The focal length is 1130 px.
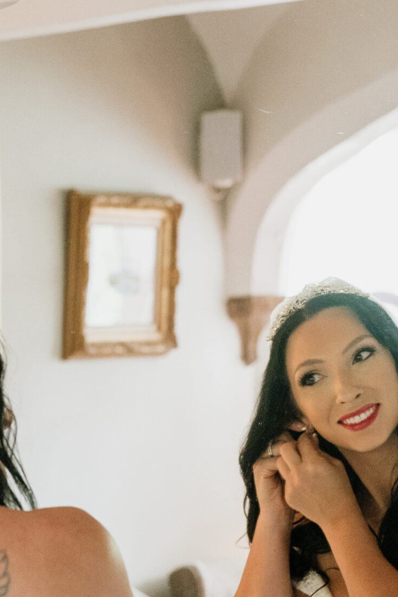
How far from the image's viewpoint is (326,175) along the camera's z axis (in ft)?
5.51

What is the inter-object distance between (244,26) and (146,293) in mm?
423

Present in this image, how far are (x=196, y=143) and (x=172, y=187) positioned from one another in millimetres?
75

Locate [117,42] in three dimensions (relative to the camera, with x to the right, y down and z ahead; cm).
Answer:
(-13, -40, 182)

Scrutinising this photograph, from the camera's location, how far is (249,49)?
1.72 m

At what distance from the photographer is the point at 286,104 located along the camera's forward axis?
171 centimetres

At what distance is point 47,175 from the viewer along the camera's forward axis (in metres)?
1.85

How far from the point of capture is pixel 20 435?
6.09ft

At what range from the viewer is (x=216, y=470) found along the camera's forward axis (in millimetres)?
1714

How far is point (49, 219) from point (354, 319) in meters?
0.54

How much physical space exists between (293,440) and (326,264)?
26cm

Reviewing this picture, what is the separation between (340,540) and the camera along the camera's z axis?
1.59 meters

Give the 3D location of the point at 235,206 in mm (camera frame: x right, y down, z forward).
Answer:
(55, -137, 1725)

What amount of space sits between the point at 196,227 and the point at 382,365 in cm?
36

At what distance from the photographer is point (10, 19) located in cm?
189

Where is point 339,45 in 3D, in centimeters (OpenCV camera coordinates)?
(20, -36, 169)

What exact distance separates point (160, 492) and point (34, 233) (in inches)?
18.6

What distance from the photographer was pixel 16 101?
1.88 meters
